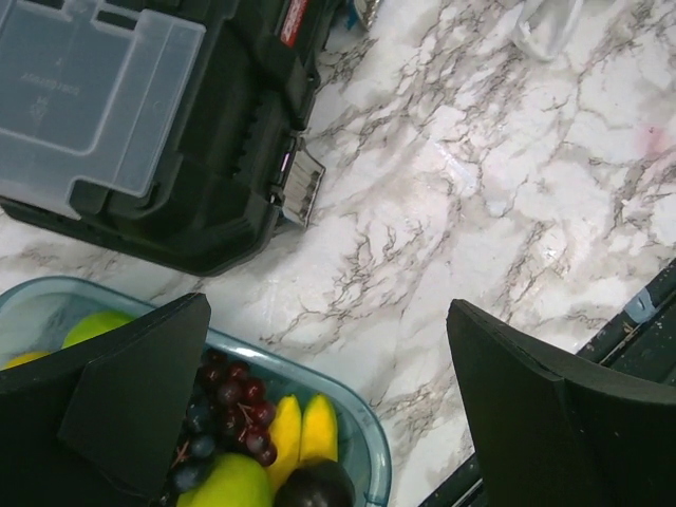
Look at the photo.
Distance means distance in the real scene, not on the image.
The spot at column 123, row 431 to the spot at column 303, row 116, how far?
I'd say 27.8 centimetres.
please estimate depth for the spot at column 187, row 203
The camera is 23.4 centimetres from the spot at column 187, row 203.
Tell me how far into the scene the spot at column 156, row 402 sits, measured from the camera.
Looks like 10.9 centimetres.
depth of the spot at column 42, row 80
It's about 22.7 centimetres away.
